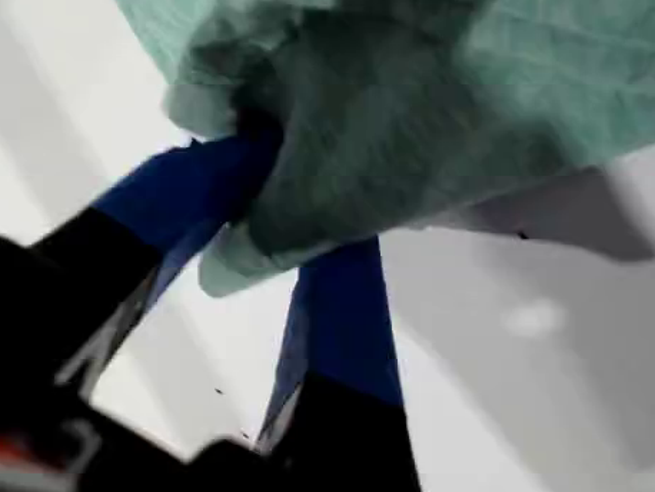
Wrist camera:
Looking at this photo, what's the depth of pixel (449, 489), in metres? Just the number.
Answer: 0.181
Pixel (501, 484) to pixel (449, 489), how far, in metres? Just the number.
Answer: 0.014
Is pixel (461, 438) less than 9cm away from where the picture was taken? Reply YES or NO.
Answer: NO.
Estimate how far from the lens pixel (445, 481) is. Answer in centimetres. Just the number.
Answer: 18.0
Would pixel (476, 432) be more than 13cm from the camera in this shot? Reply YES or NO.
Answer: YES.
